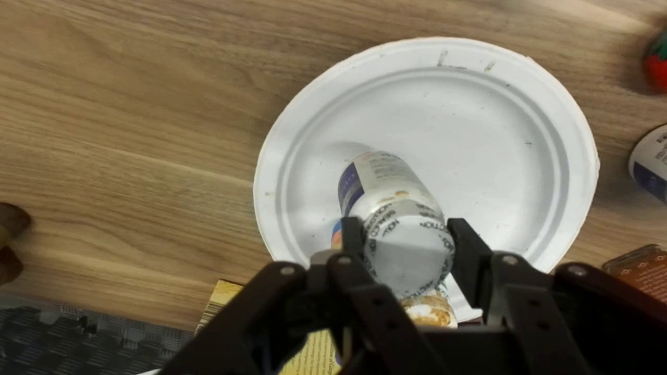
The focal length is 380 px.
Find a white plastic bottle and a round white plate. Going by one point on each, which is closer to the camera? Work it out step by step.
White plastic bottle: at (401, 224), depth ~ 14.8 cm
Round white plate: at (484, 156), depth ~ 25.1 cm
Comparison: 14.8 < 25.1
Closer: white plastic bottle
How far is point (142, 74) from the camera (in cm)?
23.8
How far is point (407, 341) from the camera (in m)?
0.08
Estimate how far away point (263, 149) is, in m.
0.24
